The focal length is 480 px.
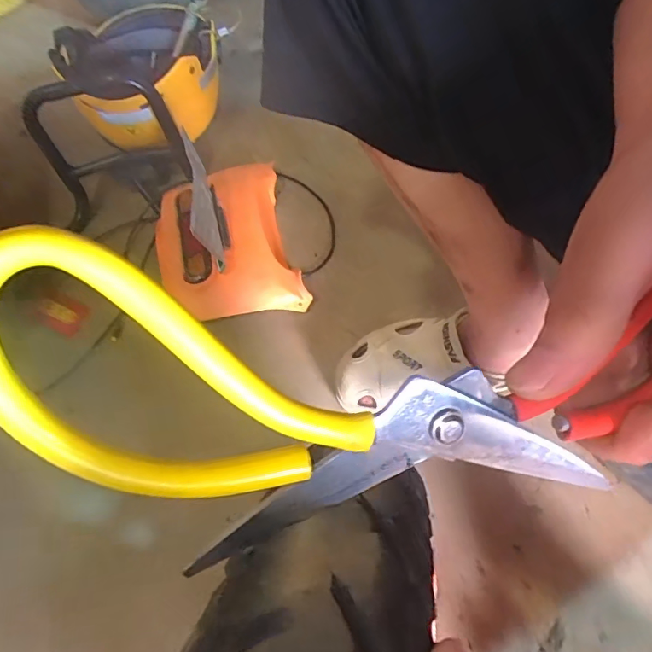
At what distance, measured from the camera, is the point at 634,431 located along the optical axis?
16.7 centimetres

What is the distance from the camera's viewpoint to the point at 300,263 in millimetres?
648

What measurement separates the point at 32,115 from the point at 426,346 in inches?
20.49

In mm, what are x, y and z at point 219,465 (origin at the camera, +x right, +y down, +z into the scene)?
(-30, 39, 134)

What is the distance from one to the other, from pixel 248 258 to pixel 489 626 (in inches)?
18.49

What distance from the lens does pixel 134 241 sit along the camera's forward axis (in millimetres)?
674

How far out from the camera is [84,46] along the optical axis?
2.126 feet

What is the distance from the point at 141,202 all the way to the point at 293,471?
642 millimetres

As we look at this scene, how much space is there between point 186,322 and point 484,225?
28.2 cm

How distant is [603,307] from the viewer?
0.15m

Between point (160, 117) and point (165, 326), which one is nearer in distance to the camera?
point (165, 326)

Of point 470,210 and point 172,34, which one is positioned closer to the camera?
point 470,210

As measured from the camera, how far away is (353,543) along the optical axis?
0.14 meters

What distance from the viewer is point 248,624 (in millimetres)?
117

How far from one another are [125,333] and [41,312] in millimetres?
116

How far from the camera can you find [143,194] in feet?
2.24

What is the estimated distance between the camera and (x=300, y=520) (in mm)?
146

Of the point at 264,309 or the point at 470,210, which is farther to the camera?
the point at 264,309

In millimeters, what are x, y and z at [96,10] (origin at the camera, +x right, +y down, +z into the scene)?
(-401, -552, 839)

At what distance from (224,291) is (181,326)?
0.47m

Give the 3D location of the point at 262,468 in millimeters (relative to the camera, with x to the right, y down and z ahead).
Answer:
(-18, 41, 136)

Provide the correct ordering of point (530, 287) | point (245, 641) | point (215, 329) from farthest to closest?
point (215, 329), point (530, 287), point (245, 641)

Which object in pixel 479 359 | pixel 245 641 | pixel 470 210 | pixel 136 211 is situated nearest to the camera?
pixel 245 641
